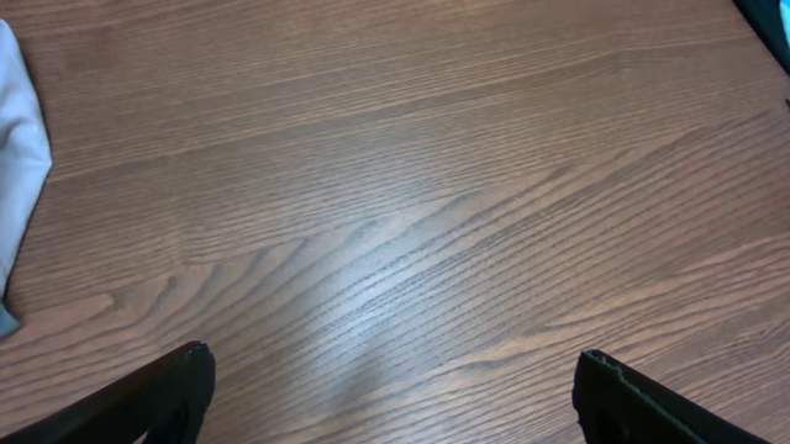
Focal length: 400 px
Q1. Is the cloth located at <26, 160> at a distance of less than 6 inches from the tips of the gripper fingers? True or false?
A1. False.

